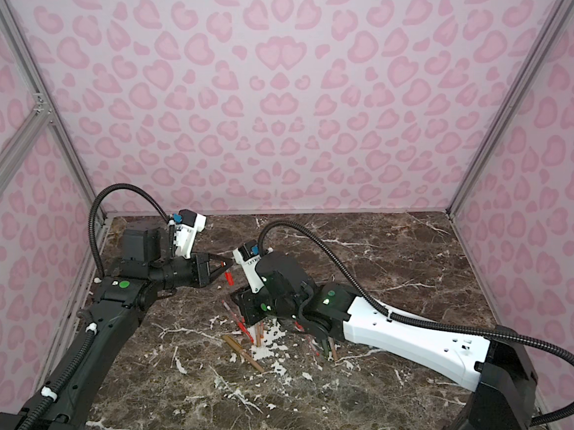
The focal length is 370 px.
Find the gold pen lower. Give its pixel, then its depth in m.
(234, 344), 0.932 m
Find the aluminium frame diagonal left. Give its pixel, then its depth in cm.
(4, 163), 78.7 cm
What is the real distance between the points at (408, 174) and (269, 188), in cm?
43.6
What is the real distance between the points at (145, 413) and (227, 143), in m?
0.734
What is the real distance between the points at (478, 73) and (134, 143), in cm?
92.6
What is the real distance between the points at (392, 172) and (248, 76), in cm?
53.3
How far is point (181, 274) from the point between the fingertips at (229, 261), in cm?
12.5
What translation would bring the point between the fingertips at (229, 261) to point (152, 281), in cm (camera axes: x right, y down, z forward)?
-11.6, 2.6, -15.6
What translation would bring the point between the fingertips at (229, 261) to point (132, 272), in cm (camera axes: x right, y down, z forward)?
-14.9, 1.0, -15.2
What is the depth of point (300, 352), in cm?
92.2
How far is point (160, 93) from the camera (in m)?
0.956
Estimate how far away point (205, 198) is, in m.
1.232
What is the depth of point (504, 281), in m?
1.036
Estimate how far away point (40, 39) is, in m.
0.852
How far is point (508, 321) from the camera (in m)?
1.015
